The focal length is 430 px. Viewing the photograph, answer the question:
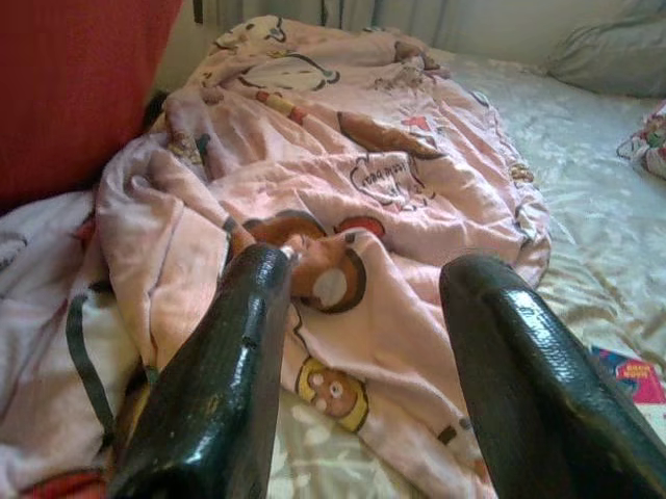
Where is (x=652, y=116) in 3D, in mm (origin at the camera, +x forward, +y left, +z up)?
(878, -682, 285)

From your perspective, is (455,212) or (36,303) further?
(455,212)

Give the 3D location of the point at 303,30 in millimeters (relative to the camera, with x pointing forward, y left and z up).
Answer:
(1079, 75, 572)

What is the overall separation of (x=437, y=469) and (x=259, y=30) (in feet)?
3.349

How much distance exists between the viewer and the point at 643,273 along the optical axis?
620 mm

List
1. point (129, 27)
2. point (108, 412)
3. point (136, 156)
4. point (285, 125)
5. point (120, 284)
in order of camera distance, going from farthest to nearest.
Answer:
point (285, 125)
point (129, 27)
point (136, 156)
point (120, 284)
point (108, 412)

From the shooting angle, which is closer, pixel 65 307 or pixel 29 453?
pixel 29 453

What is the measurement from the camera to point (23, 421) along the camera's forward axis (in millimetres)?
267

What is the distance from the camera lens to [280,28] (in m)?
1.039

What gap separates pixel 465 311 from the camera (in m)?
0.089

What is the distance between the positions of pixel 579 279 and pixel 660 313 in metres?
0.107

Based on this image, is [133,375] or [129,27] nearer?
[133,375]

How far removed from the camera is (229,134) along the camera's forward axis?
26.59 inches

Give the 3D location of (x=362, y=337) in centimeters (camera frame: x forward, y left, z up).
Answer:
(40.4, -2.9, -8.4)

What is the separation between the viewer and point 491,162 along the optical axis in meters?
0.776

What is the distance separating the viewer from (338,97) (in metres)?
0.879

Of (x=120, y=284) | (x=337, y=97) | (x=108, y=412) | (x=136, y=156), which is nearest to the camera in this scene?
(x=108, y=412)

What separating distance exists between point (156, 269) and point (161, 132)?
390 millimetres

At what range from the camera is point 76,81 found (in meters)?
0.420

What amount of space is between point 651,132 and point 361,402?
0.904 metres

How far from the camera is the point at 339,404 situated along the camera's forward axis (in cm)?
37.0

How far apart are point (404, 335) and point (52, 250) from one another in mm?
325

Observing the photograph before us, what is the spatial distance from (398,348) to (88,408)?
0.823 ft
